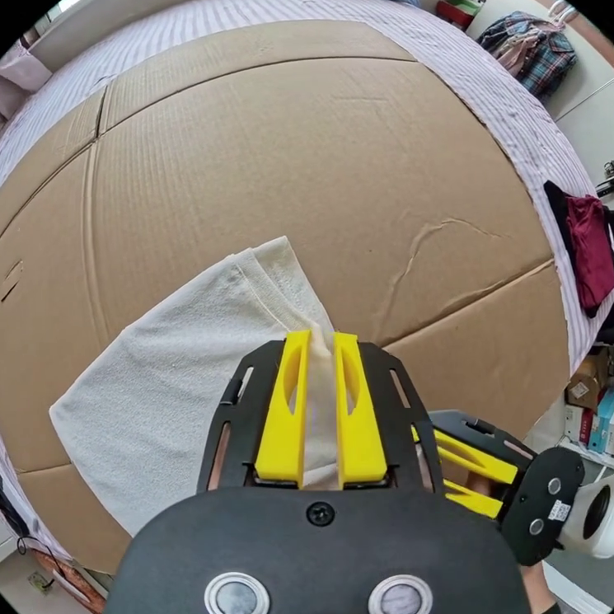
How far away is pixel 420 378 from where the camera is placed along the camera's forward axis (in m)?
0.284

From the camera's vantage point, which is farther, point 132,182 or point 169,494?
point 132,182

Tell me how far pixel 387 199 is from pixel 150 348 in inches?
14.54

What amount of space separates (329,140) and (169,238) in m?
0.279

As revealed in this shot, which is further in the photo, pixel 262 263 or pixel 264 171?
pixel 264 171

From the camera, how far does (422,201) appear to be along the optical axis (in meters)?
0.321

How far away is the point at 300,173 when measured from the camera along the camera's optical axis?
1.005 feet

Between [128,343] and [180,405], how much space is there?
9.6cm

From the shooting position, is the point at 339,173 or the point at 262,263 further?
the point at 339,173

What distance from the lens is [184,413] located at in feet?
0.729

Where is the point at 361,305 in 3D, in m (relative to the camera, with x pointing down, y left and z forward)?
(-0.003, -0.068, 0.288)

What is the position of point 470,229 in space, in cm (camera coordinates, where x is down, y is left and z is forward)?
(-13.8, -27.2, 32.5)

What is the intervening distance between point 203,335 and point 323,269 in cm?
16.3

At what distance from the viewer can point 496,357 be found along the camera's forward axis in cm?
30.5

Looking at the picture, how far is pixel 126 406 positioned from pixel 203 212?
0.266 meters

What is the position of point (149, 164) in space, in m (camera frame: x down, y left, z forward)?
(-0.237, 0.252, 0.290)

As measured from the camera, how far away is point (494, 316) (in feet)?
1.025

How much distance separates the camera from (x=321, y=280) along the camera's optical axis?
287 mm

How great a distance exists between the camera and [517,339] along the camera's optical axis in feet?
1.035

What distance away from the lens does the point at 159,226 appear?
0.910 feet

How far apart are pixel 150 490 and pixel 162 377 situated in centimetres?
16.0
